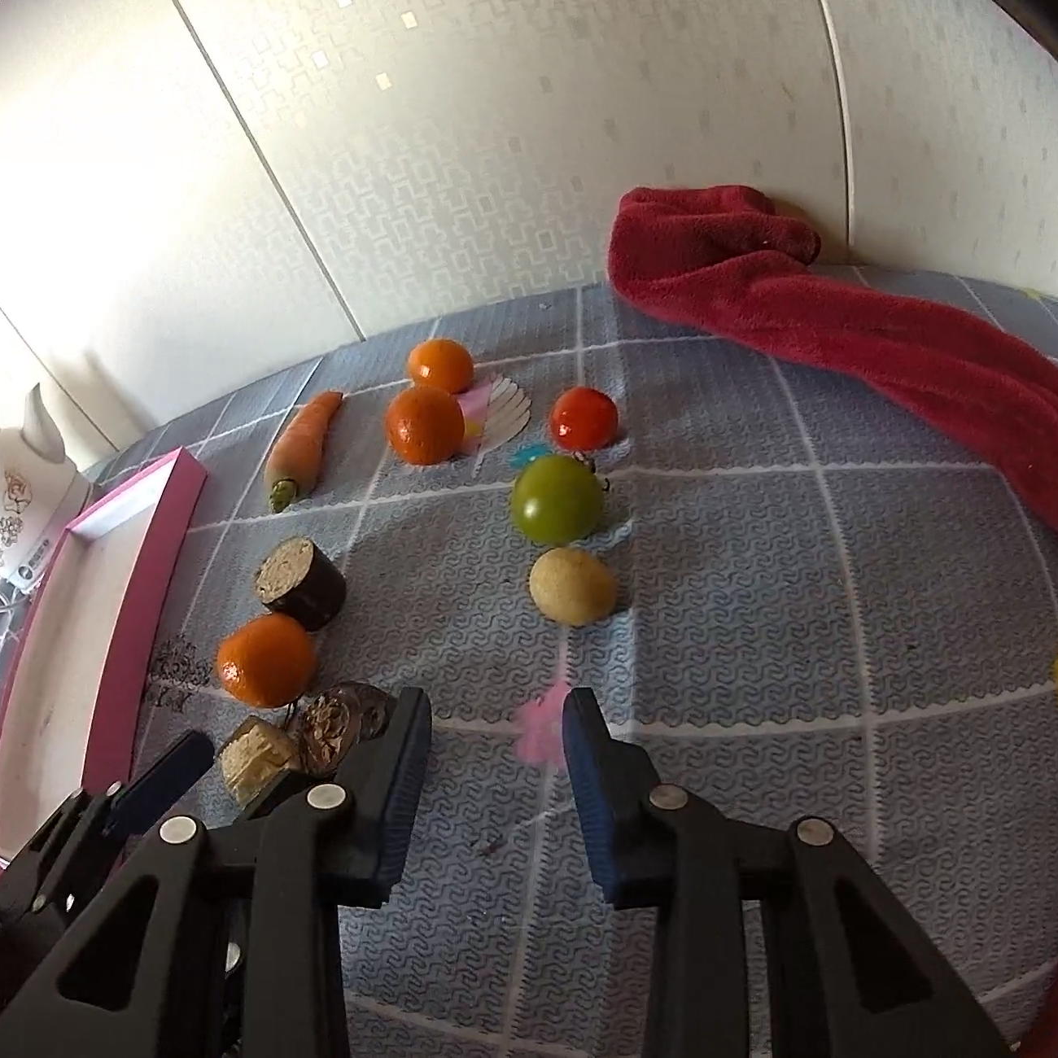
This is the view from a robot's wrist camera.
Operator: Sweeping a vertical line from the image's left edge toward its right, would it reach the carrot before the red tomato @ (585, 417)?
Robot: Yes
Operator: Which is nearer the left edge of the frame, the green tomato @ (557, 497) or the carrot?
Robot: The carrot
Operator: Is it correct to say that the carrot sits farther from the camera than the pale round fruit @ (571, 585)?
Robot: Yes
